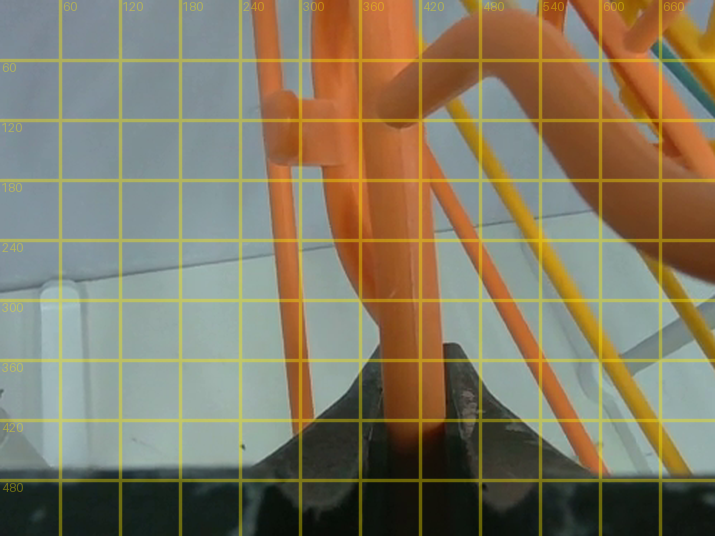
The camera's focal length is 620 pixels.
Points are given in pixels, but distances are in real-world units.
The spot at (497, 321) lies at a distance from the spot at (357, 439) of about 58.4cm.
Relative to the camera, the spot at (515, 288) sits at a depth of 67.4cm.
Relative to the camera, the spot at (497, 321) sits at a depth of 64.9cm.
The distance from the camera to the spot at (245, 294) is 59.6cm.
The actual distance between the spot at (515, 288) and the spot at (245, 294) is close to 28.9cm.
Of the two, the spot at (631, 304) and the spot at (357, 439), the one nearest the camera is the spot at (357, 439).
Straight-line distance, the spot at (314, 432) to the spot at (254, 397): 47.6cm.
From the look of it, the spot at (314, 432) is 9.1cm from the camera.
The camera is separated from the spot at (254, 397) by 55.1cm.
